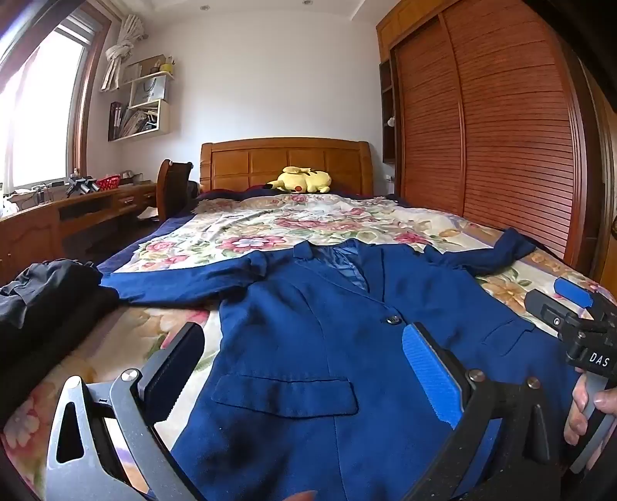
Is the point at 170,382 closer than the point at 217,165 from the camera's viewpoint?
Yes

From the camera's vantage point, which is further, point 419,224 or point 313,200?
point 313,200

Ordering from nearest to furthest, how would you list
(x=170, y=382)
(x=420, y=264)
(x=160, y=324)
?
(x=170, y=382), (x=160, y=324), (x=420, y=264)

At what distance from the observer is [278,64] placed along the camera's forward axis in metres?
1.571

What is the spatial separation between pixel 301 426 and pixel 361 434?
0.050 meters

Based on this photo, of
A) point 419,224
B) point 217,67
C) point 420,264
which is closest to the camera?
point 420,264

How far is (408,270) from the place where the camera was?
1.564 feet

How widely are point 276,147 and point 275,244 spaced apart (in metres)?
1.382

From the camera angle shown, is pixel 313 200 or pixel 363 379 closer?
pixel 363 379

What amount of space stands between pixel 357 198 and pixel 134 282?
1.601m

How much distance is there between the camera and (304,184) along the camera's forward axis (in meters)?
1.652

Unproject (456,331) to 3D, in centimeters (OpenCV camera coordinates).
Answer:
(21.3, 9.9, 26.9)

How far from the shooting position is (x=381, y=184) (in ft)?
6.730

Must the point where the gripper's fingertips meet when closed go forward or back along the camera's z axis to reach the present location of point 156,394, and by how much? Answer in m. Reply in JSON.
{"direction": "back", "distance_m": 0.070}

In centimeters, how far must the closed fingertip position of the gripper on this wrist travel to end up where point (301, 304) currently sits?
23.5

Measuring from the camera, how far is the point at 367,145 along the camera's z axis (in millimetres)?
1882

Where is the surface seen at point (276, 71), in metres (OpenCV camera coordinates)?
(-0.229, -1.644, 1.594)

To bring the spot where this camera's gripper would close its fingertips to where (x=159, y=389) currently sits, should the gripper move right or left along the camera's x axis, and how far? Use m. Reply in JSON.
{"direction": "left", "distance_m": 0.050}

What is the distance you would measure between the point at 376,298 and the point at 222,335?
0.830ft

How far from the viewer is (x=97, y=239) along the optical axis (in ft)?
3.550

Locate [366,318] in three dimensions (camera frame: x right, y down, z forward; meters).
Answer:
(0.090, 0.083, 0.320)

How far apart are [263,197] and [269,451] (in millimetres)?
1555

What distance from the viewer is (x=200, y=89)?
5.091 feet

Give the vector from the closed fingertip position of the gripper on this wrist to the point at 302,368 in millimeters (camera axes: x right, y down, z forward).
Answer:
(0, 79, 100)

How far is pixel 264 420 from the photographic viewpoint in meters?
0.163

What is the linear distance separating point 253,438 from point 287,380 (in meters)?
0.075

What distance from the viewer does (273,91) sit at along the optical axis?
1.665m
